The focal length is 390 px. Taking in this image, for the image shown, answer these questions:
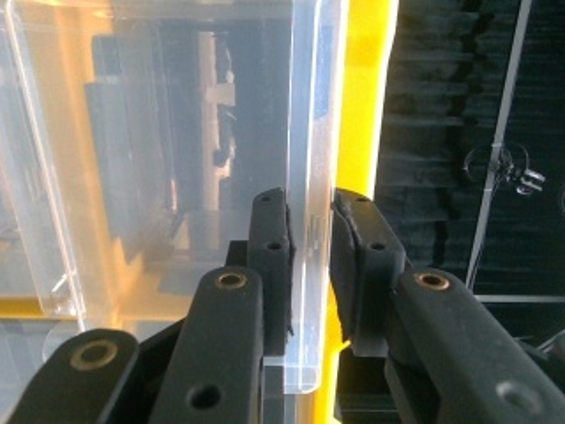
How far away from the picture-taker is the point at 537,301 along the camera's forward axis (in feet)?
7.154

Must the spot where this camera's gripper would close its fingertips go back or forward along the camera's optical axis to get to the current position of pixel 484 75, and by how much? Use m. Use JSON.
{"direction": "forward", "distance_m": 1.816}

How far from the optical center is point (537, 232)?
7.136 ft

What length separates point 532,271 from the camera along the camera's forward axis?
2.251 meters

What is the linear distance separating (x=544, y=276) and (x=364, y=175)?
266.1 cm

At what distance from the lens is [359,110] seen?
3.96 inches

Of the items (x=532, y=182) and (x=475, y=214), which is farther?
(x=475, y=214)

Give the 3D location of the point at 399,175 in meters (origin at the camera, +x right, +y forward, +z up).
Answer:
(0.632, 2.076, 0.195)

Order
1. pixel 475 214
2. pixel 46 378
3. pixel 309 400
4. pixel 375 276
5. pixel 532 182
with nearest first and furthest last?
pixel 46 378 → pixel 375 276 → pixel 309 400 → pixel 532 182 → pixel 475 214

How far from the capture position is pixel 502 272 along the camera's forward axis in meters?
2.253

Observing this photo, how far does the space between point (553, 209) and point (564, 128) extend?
1.472ft

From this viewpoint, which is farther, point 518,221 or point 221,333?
point 518,221

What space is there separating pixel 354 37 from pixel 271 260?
0.056 m

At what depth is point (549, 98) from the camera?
1932 millimetres

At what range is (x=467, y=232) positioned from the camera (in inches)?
85.08

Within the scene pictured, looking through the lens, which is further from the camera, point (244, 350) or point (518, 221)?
point (518, 221)

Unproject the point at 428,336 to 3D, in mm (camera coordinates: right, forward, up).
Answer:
(24, 63, -20)

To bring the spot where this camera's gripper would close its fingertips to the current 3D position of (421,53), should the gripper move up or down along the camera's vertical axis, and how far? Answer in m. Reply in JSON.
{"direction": "up", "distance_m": 0.798}

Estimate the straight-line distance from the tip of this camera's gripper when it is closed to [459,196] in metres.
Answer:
2.210

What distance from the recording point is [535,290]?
2285mm

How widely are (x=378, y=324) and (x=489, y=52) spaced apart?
7.355 ft

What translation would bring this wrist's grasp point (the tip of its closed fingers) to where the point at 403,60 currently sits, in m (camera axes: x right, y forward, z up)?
(0.600, 1.818, 0.766)

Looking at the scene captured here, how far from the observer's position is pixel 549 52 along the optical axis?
188.1 cm

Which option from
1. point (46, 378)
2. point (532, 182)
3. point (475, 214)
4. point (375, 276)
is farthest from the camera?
point (475, 214)

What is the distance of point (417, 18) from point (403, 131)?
0.549m

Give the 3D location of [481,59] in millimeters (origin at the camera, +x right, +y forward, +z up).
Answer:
(991, 1915, 763)

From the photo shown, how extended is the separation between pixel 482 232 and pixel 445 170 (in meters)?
0.427
